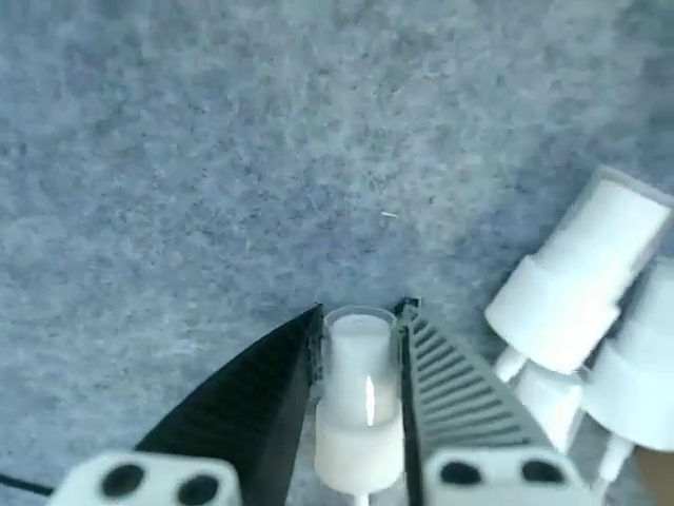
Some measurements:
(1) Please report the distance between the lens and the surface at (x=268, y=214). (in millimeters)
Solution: roughly 107 millimeters
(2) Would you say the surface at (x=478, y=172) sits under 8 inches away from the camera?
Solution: yes
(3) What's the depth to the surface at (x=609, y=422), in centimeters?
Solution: roughly 10.6 centimeters
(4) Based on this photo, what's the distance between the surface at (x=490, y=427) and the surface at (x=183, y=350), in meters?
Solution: roughly 0.077 meters
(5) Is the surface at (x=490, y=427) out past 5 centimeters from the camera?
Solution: yes
